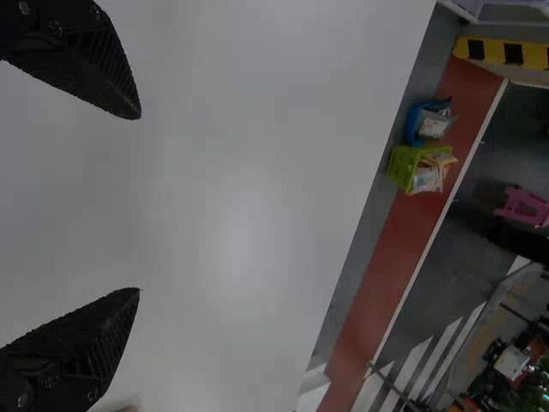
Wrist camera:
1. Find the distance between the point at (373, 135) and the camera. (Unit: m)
0.453
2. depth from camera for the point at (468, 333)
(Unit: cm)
601.0
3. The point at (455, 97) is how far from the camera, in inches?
84.4
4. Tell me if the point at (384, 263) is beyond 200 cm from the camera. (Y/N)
Y
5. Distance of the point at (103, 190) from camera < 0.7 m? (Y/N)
Y
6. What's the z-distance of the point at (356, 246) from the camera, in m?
2.269
